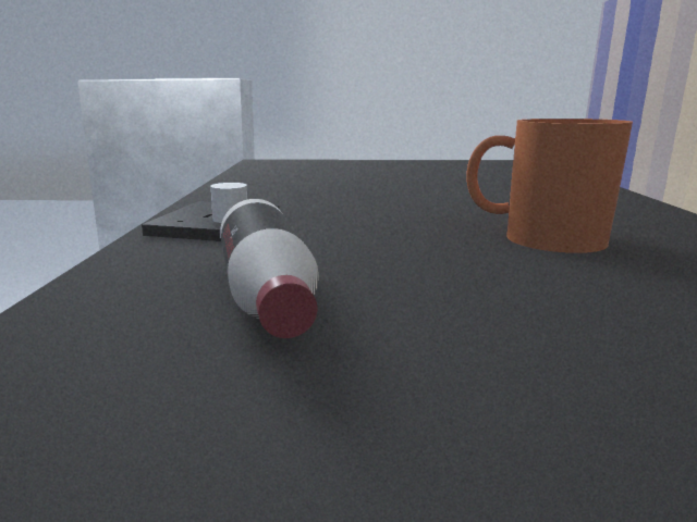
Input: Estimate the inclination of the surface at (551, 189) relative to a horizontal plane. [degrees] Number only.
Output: 89
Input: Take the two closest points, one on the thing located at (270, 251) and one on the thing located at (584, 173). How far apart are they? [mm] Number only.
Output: 195
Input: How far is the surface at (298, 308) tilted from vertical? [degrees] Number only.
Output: 0
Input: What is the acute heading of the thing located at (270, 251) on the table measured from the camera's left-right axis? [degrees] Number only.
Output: 74
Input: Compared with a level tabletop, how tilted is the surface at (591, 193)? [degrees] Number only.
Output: 89
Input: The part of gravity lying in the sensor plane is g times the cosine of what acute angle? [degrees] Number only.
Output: 18
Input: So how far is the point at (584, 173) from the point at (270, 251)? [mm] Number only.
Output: 287
